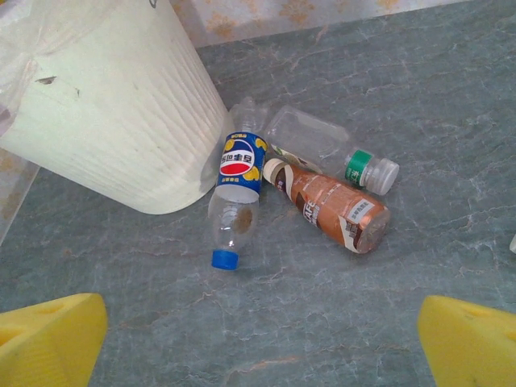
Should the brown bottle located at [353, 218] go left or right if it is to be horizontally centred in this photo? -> left
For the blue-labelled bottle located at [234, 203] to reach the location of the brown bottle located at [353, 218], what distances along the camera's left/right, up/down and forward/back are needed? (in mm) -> right by 123 millimeters / down by 11 millimeters / back by 71 millimeters
